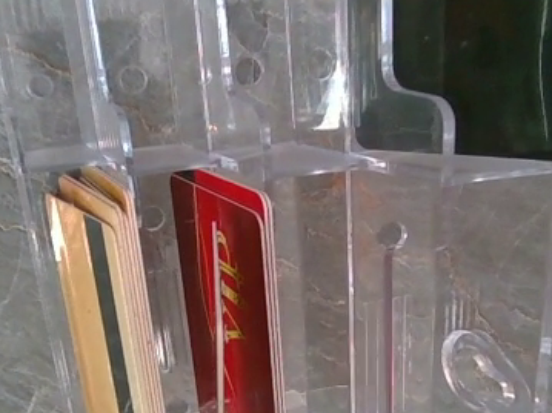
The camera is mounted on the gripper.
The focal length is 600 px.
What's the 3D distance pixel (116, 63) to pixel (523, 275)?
0.17 m
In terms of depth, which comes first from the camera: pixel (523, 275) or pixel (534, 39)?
pixel (534, 39)
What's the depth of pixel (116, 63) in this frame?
0.17 m
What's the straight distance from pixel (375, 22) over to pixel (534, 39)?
0.03 m
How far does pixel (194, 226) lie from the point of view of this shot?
0.15 m
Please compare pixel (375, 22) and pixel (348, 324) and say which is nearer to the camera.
pixel (375, 22)
